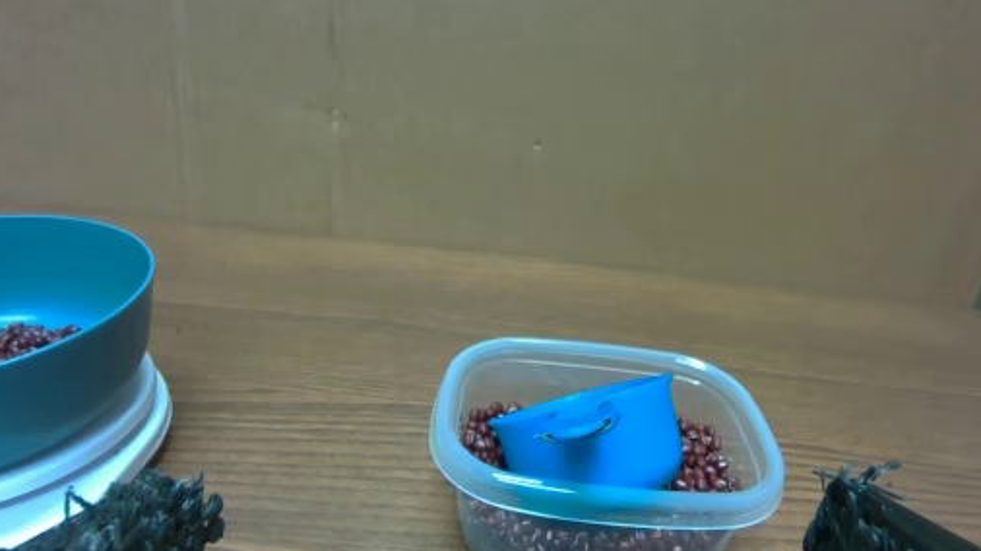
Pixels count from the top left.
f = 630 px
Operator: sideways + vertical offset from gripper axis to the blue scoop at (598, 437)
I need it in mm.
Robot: Right 35mm / down 96mm
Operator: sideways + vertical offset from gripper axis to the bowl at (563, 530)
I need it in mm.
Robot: Right 21mm / down 137mm
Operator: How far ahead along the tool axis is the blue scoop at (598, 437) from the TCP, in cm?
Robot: ~13.9cm
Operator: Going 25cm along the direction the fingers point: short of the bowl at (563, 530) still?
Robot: No
